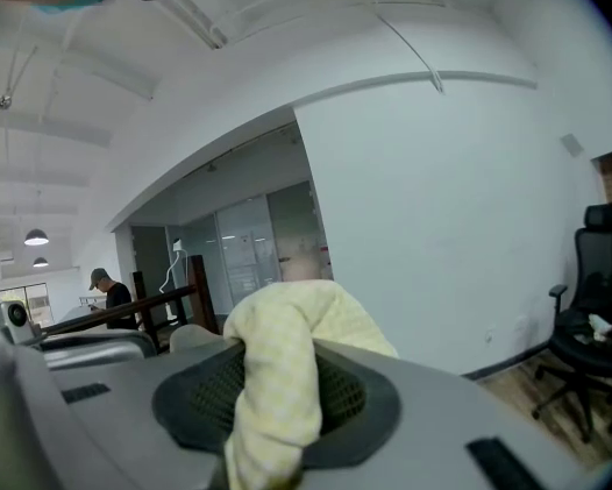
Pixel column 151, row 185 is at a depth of 1.40 metres.
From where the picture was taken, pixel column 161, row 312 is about 2.86 metres away.
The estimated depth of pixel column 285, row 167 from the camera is 3.14 metres.
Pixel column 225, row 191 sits 3.42 metres from the camera.
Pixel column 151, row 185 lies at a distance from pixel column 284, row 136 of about 2.53 metres.
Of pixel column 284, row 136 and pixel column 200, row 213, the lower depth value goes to pixel column 284, row 136.
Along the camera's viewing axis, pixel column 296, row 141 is 3.06 metres out.
